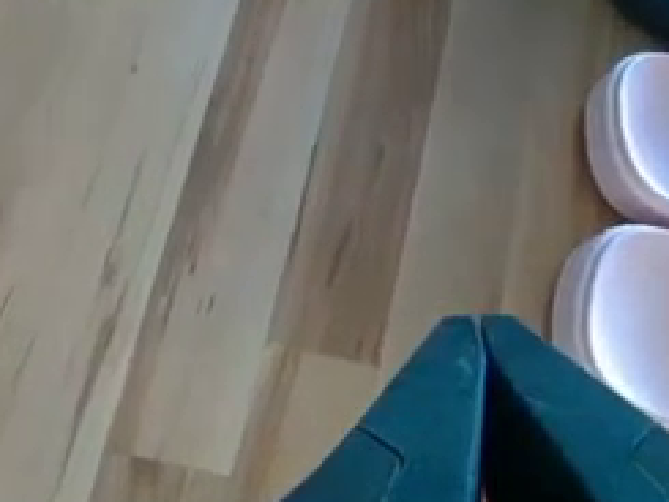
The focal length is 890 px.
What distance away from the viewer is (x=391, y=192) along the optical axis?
13.90 inches

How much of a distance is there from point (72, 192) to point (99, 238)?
0.020 metres

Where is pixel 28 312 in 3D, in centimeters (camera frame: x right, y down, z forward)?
(-10.4, 2.1, 31.3)

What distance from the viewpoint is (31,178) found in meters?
0.323

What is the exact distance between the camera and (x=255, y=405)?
1.060 ft

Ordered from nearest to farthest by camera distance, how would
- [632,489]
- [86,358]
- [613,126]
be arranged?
[632,489]
[86,358]
[613,126]

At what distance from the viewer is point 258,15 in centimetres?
35.8

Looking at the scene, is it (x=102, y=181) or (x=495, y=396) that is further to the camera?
(x=102, y=181)

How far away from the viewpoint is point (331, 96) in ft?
1.170

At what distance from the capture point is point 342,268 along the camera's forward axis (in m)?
0.342

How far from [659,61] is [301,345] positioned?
197 millimetres

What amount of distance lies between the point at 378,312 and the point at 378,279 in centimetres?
1.3

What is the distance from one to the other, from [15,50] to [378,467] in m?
0.304

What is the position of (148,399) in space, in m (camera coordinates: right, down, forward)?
(-0.064, 0.051, 0.316)

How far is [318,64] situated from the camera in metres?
0.359

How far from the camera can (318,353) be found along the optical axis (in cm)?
33.2

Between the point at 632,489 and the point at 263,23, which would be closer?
the point at 632,489

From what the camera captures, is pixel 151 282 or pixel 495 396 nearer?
pixel 495 396

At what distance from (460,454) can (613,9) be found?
374 millimetres

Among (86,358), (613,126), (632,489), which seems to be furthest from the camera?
(613,126)

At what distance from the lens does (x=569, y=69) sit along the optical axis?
0.386 m

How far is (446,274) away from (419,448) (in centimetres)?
28.2

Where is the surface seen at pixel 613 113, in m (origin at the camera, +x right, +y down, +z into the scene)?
(0.117, -0.058, 0.359)
